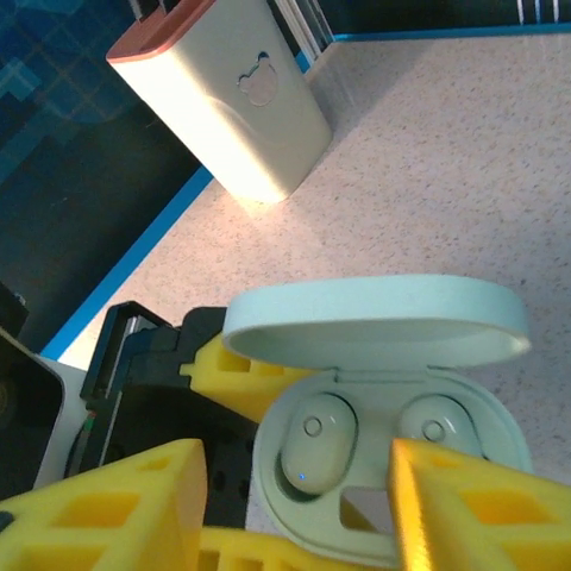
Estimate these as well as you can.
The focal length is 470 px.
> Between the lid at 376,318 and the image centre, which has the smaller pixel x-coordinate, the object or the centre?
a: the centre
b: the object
a
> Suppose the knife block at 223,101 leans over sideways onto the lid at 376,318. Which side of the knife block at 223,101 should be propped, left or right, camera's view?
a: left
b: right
b
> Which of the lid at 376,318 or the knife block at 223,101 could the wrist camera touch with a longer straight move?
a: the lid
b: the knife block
b
